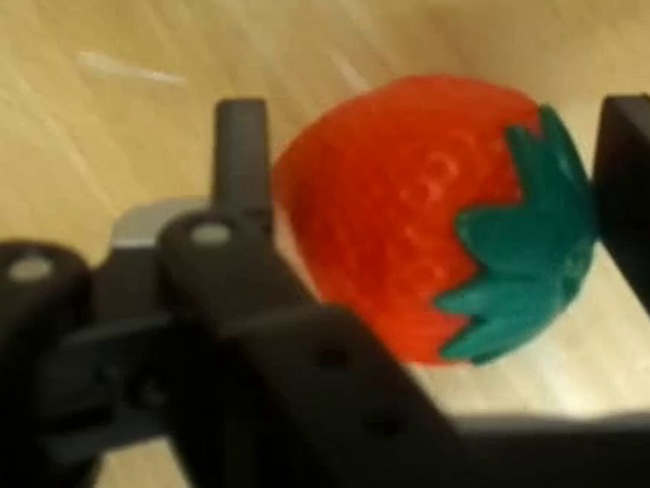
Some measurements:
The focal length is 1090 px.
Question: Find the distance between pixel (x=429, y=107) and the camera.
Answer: 0.152 m

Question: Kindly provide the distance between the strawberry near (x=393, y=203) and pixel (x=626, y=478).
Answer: 0.064 m

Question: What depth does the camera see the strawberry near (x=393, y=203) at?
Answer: 0.146 m

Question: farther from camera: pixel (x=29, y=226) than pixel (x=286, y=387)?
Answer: yes

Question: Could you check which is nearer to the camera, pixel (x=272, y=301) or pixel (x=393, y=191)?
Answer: pixel (x=272, y=301)

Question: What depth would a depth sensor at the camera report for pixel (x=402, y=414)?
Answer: 0.086 m

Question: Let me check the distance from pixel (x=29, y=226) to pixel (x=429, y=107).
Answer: 0.075 m

